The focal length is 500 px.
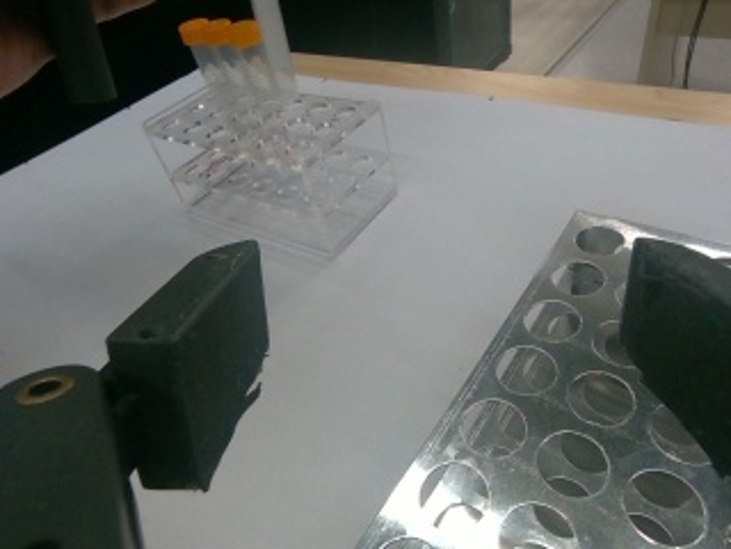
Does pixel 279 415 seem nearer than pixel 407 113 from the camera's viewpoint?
Yes

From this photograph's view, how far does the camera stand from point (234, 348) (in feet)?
0.285

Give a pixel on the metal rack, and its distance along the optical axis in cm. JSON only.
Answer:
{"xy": [565, 401], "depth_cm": 14.4}

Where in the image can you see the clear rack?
[272,156]

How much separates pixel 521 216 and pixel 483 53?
1.752 meters

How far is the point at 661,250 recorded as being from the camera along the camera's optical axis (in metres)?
0.088

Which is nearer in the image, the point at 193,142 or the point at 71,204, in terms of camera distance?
the point at 193,142

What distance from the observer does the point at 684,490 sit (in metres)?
0.120

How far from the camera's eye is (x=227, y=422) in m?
0.085

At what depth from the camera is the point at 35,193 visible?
0.478 m

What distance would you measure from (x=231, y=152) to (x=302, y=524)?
0.219 meters

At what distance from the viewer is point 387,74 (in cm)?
58.5

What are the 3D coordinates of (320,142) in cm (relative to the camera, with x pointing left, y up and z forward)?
(2.6, 7.8, 29.8)

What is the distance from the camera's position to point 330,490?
21.7 cm

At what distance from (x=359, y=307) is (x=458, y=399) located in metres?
0.145

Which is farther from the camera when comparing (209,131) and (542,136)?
(542,136)

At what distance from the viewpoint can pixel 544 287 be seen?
0.586 feet

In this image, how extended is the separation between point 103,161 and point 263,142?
0.267 metres

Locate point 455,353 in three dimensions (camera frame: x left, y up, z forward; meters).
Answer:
(-0.047, -0.041, 0.255)
